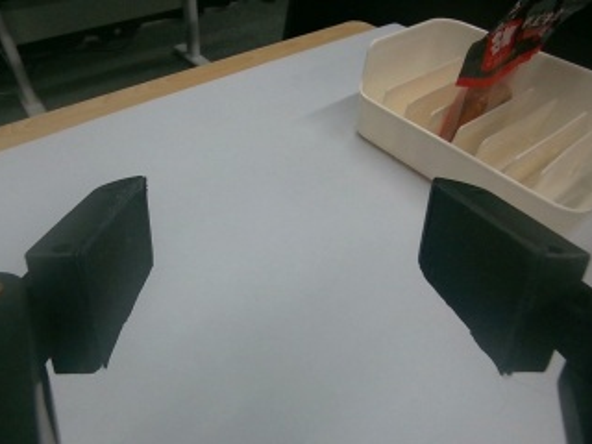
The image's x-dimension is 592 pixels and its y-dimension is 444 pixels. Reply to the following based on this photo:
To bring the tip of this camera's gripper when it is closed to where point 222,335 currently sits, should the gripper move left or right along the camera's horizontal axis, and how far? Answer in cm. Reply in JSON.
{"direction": "left", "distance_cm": 4.4}

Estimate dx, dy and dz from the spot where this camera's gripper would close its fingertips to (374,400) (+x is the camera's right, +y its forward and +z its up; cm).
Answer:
(5.1, 13.7, -11.2)

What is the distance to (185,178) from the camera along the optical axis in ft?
1.196

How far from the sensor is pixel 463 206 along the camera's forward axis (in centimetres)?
9.6

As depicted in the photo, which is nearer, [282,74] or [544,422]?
[544,422]

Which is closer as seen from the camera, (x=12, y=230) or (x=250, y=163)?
(x=12, y=230)

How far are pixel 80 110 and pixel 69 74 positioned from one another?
5.200 ft

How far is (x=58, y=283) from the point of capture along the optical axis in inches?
2.70

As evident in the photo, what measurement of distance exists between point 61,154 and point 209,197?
6.18 inches

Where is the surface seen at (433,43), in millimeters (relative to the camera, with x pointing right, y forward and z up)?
(149, 450, 195)

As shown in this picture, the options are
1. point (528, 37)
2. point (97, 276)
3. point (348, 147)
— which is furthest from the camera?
point (348, 147)

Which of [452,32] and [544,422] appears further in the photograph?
[452,32]

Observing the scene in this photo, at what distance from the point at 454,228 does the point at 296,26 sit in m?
1.699

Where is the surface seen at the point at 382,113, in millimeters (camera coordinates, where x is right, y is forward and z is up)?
(80, 386, 102)

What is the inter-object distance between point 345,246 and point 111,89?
1693 millimetres

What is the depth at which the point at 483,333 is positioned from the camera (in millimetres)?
92

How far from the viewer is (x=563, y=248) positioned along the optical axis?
0.255 ft

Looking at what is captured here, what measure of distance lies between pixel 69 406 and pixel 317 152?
301 mm

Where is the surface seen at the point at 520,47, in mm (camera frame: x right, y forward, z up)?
(182, 340, 142)

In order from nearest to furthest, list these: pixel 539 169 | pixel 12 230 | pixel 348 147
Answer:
pixel 12 230
pixel 539 169
pixel 348 147

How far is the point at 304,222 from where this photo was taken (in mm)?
341

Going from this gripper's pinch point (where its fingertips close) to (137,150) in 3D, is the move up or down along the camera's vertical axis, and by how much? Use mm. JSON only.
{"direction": "up", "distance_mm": 66}

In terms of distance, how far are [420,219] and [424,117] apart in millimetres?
107

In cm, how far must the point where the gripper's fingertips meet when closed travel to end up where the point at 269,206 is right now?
24.4

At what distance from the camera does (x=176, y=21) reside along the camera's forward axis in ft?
7.293

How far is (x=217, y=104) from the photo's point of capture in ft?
1.495

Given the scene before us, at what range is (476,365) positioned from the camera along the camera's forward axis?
0.269 meters
